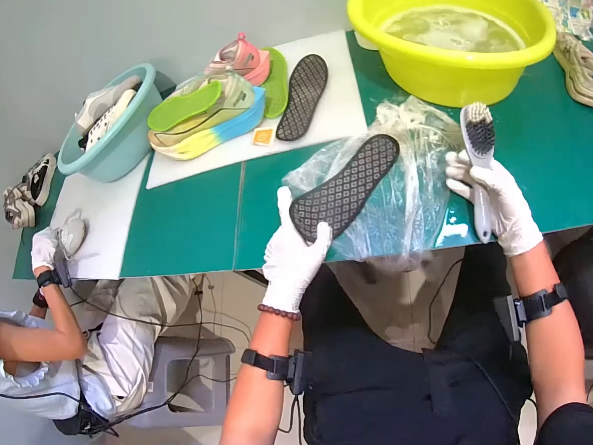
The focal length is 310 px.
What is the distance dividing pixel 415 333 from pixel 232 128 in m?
0.928

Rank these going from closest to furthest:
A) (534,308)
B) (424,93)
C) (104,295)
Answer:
(534,308) < (424,93) < (104,295)

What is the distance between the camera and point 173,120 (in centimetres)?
58.5

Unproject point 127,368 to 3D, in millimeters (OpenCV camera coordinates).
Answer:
(-466, 388, 675)

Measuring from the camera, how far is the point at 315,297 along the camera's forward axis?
0.840 meters

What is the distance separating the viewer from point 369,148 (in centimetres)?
51.0

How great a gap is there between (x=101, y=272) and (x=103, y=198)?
23.1 centimetres

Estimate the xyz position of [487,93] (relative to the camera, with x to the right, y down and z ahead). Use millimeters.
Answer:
(349, -241, 453)

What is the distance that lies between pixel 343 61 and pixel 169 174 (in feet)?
1.524

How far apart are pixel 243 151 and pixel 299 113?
5.31 inches

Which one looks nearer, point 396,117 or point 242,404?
point 242,404

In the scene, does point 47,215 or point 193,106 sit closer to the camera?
point 193,106

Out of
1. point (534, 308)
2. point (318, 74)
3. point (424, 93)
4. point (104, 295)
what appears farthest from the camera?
point (104, 295)

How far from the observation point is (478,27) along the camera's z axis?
0.468m

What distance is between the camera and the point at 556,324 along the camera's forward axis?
267 millimetres

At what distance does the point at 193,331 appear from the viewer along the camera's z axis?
3.239ft

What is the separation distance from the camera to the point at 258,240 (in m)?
0.619

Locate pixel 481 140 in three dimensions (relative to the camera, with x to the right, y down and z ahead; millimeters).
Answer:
(247, -111, 349)

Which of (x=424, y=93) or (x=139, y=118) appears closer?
(x=424, y=93)

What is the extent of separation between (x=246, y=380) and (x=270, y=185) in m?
0.372

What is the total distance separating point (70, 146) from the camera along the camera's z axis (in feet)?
2.216

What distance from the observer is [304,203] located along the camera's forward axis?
49.2 cm

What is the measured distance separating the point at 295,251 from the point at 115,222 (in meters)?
0.510
